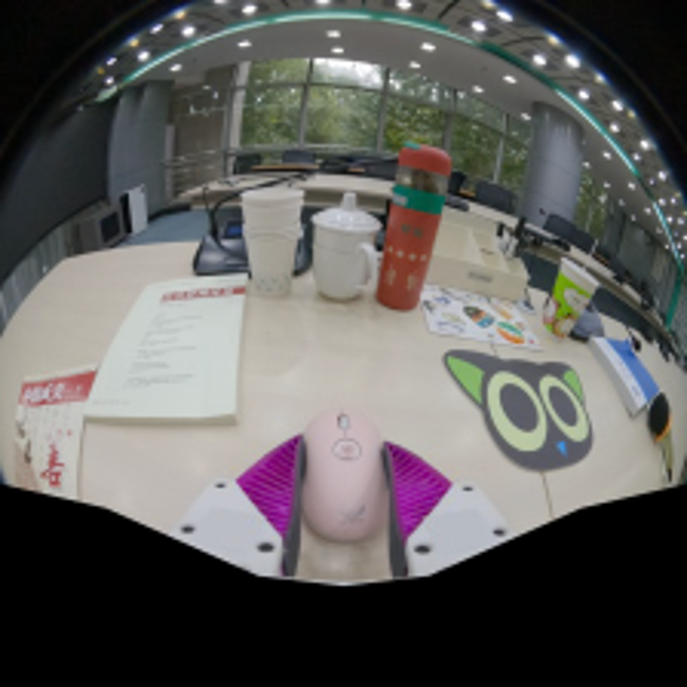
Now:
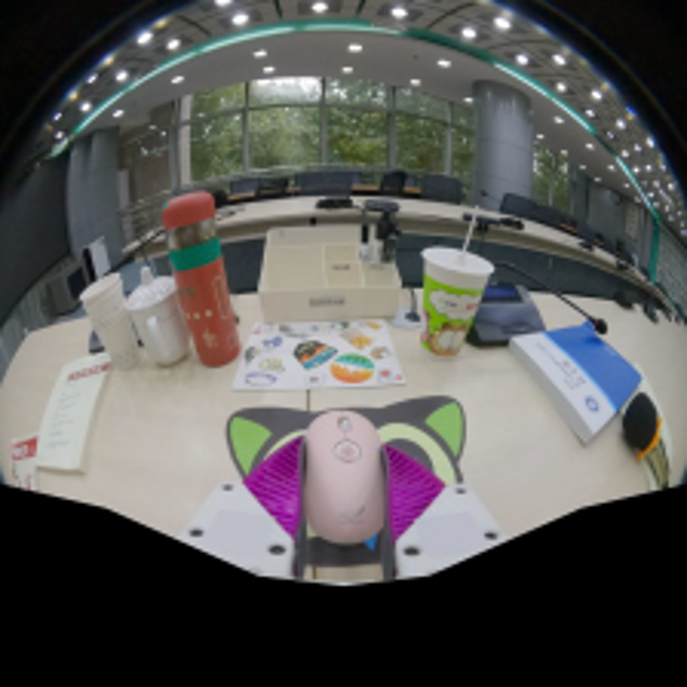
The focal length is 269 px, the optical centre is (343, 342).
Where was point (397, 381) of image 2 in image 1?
[539, 348]
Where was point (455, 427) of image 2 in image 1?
[577, 385]
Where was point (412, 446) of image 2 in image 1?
[562, 392]
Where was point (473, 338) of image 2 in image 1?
[570, 331]
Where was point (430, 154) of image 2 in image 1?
[476, 159]
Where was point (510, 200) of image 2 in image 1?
[554, 221]
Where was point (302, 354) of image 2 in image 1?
[472, 314]
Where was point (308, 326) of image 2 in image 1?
[463, 294]
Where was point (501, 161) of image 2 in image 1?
[550, 181]
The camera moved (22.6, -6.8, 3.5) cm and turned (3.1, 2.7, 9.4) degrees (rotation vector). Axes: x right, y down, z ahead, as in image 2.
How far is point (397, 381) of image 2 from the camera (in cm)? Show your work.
In image 1: (539, 348)
Lens distortion: too large to triangulate
Estimated depth ≈ 31.7 cm
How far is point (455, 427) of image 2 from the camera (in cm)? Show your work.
In image 1: (577, 385)
Lens distortion: too large to triangulate
Estimated depth ≈ 25.8 cm
